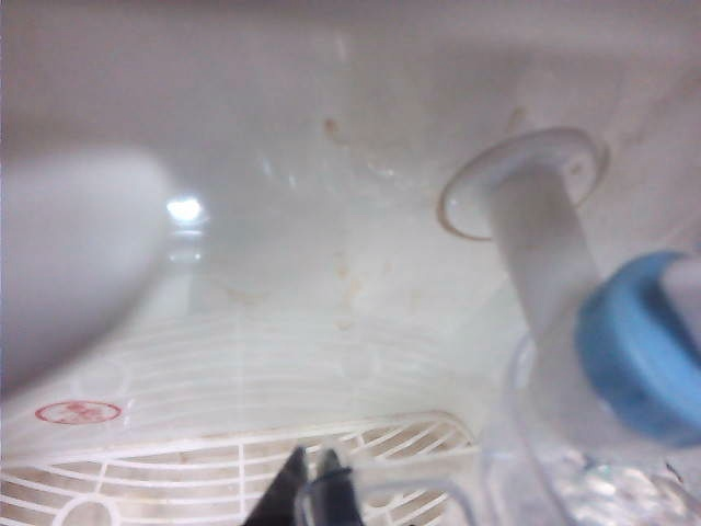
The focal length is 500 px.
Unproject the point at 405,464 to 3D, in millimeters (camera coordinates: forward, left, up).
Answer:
(236, -22, -95)

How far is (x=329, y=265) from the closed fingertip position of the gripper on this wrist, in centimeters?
4.2

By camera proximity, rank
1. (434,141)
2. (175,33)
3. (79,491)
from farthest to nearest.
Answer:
1. (79,491)
2. (434,141)
3. (175,33)

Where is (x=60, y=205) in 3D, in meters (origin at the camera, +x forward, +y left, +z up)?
(0.081, 0.048, 0.010)

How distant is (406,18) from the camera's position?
0.064 meters

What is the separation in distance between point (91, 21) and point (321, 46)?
0.089 ft

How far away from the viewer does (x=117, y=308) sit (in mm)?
114

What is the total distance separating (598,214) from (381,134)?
5.9cm

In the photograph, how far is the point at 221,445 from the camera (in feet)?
0.732

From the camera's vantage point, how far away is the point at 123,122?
70mm

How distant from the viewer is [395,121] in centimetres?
7.7

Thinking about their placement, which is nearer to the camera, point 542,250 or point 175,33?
point 175,33

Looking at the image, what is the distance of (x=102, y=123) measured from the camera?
0.069 meters

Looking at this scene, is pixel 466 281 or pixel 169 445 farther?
pixel 169 445

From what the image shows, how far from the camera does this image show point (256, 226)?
0.095 meters

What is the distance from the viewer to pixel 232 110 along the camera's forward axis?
0.232 ft

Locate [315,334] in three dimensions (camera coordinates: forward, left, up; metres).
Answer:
(0.146, 0.013, -0.021)

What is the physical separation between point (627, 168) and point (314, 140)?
6.2 centimetres

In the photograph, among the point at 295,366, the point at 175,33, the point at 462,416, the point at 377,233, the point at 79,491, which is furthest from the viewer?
the point at 462,416

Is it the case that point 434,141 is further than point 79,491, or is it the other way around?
point 79,491

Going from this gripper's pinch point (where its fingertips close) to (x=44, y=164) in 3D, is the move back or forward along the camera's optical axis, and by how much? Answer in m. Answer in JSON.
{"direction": "back", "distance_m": 0.021}

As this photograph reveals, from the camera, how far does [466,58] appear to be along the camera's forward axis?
0.069m

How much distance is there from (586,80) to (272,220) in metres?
0.058

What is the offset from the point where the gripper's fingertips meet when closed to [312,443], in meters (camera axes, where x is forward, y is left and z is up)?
(0.136, 0.013, -0.045)

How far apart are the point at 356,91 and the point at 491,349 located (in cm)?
13.3

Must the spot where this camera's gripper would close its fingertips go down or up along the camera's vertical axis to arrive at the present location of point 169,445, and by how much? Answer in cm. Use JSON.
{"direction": "down", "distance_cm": 4.1}
